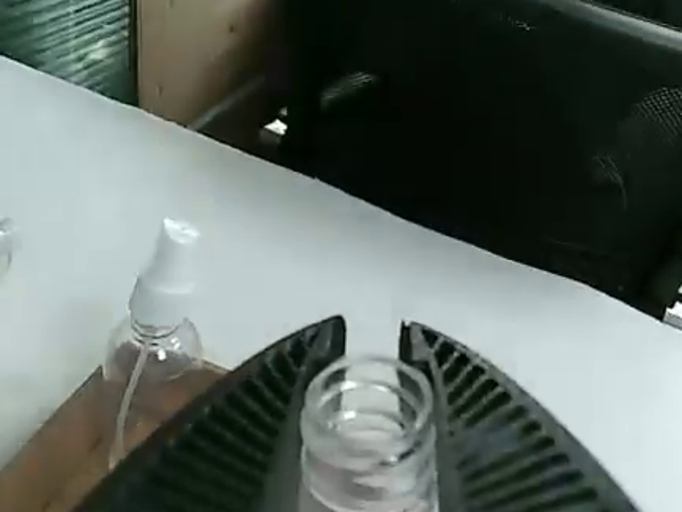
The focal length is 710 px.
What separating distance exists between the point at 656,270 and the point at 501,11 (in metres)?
0.299

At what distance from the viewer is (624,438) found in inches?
17.11

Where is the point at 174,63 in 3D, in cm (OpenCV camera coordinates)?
(-29.0, -33.6, 125.9)

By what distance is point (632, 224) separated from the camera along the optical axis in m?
0.624

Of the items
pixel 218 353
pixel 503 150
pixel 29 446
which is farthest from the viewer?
pixel 503 150

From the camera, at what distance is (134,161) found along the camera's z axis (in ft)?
1.830

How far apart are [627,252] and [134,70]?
0.852 m

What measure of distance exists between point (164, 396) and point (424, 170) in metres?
0.416

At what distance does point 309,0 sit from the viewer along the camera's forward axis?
60.7 cm

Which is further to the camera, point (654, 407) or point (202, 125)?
point (202, 125)

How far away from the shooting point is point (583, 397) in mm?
453

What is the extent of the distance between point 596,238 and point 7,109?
515mm

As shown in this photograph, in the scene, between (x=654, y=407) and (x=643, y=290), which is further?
(x=643, y=290)

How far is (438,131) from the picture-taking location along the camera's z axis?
0.637 m

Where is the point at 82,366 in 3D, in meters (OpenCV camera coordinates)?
(-0.141, 0.060, 0.411)

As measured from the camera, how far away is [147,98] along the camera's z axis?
4.015 ft

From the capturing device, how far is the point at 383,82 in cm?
62.7
